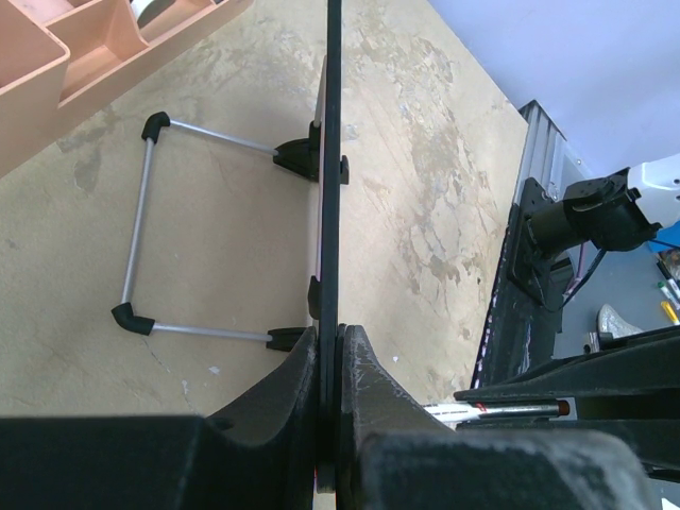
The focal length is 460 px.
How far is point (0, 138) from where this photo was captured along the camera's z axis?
0.234 m

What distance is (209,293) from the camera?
0.324 m

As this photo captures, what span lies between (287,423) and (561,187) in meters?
0.768

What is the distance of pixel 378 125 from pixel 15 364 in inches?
15.28

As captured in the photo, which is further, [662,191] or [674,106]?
[674,106]

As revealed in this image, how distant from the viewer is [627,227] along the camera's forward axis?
49.1cm

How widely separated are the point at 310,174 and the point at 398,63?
0.254 metres

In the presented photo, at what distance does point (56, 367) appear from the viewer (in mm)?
258

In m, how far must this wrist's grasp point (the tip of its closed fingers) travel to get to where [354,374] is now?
0.049

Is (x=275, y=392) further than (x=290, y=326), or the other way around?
(x=290, y=326)

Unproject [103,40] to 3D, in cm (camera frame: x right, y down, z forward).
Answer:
(-15.9, -14.4, 31.4)

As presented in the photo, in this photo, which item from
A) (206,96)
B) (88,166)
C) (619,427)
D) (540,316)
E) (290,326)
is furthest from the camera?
(540,316)

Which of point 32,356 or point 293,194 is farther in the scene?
point 293,194

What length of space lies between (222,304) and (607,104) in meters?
0.726

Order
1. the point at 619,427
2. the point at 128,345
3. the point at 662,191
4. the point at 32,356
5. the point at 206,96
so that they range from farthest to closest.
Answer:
the point at 662,191
the point at 206,96
the point at 128,345
the point at 32,356
the point at 619,427

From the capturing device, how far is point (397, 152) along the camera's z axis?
506mm

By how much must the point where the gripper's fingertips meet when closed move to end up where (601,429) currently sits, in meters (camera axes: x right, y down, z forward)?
(0.125, 0.057, 0.060)

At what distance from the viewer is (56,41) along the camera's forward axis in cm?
22.4

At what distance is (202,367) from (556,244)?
466 millimetres

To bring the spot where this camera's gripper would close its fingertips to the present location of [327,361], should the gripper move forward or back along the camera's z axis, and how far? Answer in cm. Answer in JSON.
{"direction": "back", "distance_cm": 3.8}

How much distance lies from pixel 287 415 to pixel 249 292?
0.273m

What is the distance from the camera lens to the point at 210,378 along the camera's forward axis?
30.5cm

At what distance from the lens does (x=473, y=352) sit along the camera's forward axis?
1.546ft

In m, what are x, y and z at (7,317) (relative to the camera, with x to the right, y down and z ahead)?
(-0.179, 0.034, 0.253)

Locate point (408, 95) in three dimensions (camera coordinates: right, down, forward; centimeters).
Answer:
(8.4, -19.6, 55.7)

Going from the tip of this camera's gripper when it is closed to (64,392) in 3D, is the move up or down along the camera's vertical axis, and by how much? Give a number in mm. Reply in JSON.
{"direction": "down", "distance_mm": 49}

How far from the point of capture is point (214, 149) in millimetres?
367
